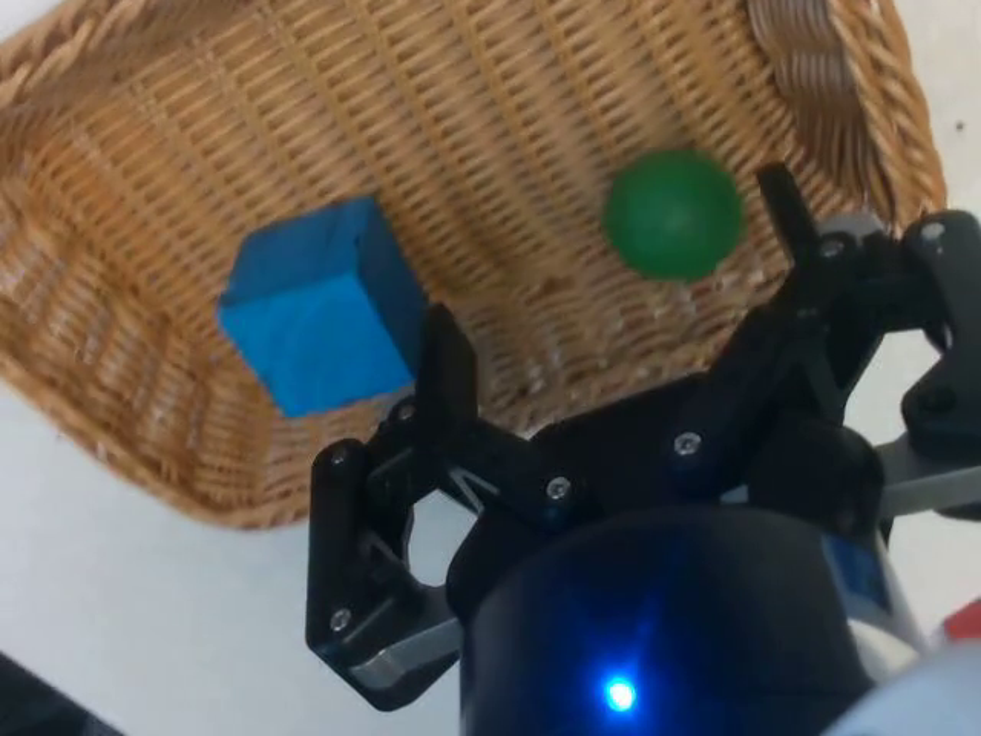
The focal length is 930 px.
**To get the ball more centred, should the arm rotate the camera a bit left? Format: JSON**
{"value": "no"}

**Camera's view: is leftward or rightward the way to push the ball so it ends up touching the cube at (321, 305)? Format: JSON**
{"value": "leftward"}

